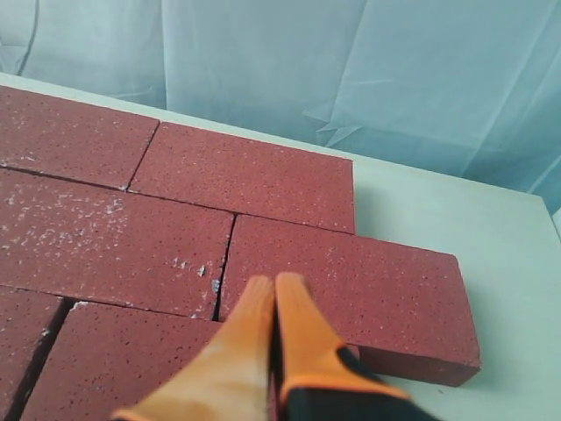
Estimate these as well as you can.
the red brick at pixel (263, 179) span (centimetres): 23.5
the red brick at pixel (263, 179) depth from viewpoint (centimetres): 48.2
